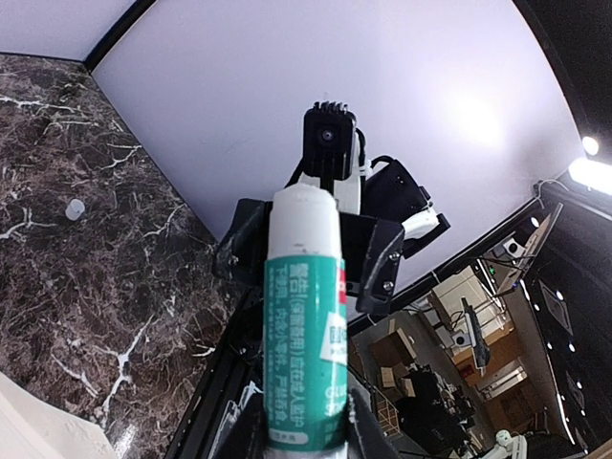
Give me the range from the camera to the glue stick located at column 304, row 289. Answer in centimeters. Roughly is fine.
about 8 cm
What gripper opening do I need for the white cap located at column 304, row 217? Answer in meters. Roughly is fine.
about 0.02 m
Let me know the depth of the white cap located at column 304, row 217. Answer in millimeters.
about 92 mm
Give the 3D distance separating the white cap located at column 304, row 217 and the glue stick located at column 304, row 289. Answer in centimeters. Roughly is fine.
about 2 cm
